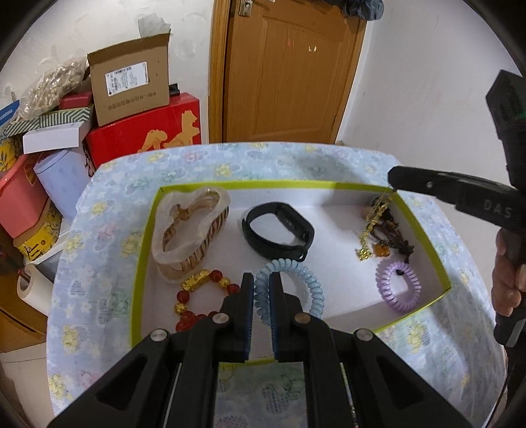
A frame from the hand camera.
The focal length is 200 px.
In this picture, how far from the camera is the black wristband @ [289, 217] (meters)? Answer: Approximately 0.188 m.
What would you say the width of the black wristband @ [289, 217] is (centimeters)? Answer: Just about 6.7 cm.
